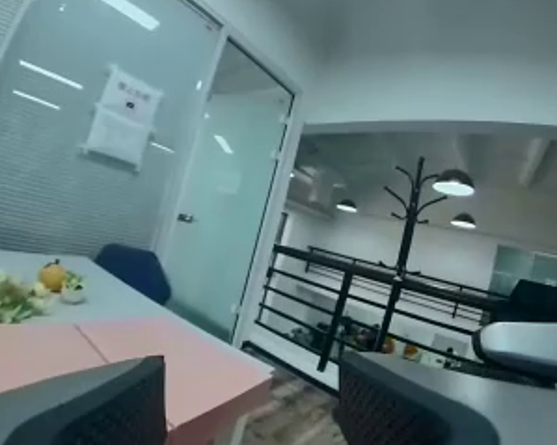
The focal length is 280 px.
farther from camera (the surface at (75, 196) vs the surface at (405, 108)) = The surface at (405, 108)
the surface at (133, 79) → the surface at (79, 198) length = 72 cm
d(the surface at (108, 250), the surface at (75, 196)) = 34 cm
range to the surface at (34, 67) = 94 cm
farthest of the surface at (133, 79) and the surface at (196, 350) = The surface at (133, 79)
point-to-point distance the surface at (34, 67)–the surface at (405, 108) = 243 cm
the surface at (79, 198) observed depth = 125 cm
estimated depth of the surface at (108, 250) = 126 cm
